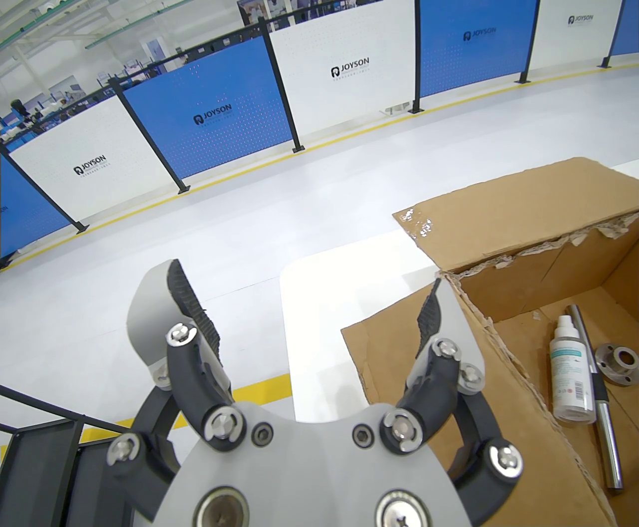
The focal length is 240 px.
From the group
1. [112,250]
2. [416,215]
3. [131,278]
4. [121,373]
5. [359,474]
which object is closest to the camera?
[359,474]

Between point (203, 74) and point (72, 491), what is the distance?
2961 millimetres

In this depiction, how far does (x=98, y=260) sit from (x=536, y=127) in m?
4.141

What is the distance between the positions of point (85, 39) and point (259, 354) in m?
4.178

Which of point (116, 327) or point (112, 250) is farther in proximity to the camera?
point (112, 250)

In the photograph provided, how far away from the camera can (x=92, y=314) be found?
1651 mm

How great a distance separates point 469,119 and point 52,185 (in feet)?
14.536

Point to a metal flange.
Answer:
(619,362)

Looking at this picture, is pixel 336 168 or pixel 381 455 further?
pixel 336 168

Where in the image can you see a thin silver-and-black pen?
(598, 398)

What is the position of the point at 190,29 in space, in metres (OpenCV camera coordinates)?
(-1.451, -2.938, 2.697)

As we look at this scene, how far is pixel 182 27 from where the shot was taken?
267.2 centimetres

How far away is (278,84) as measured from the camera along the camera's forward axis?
225.4 cm

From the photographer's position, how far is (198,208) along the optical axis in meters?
2.310

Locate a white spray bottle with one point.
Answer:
(568,370)

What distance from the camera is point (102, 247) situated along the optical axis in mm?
2298

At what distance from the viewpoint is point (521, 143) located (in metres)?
1.802

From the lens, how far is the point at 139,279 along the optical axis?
1.788 metres

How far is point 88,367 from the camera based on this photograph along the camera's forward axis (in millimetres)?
1345

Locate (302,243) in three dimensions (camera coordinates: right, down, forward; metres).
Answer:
(-0.048, -0.174, 1.619)
